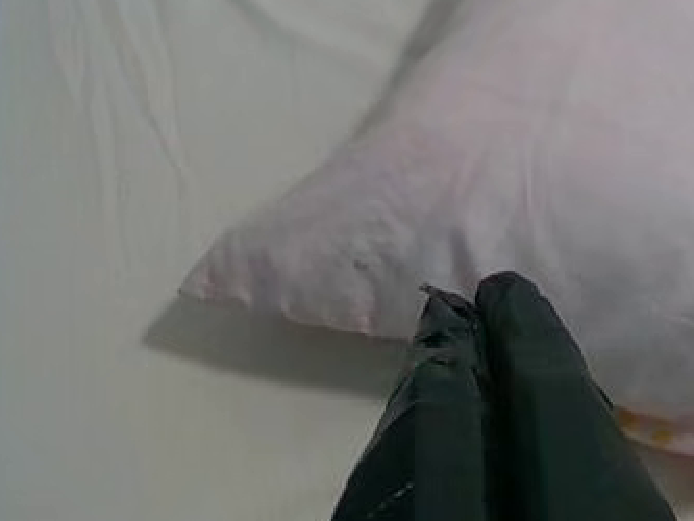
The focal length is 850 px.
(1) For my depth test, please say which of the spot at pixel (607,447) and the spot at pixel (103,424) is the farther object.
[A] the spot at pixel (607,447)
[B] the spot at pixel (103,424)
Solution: B
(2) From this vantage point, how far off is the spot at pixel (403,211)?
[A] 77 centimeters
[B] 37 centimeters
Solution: B
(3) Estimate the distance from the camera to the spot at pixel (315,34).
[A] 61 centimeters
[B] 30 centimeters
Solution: A
